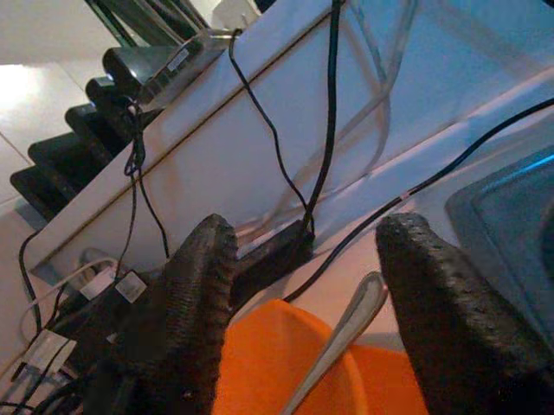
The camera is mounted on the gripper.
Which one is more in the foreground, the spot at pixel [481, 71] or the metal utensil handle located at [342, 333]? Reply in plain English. Between the spot at pixel [481, 71] and the metal utensil handle located at [342, 333], the lens is nearest to the metal utensil handle located at [342, 333].
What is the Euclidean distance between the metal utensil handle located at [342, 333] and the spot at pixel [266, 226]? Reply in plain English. The distance separating the metal utensil handle located at [342, 333] and the spot at pixel [266, 226] is roughly 11.4 inches.
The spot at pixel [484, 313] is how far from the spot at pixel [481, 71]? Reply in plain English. The spot at pixel [481, 71] and the spot at pixel [484, 313] are 12.9 inches apart.
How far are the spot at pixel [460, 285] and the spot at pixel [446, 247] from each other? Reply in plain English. The spot at pixel [460, 285] and the spot at pixel [446, 247] are 0.5 inches apart.
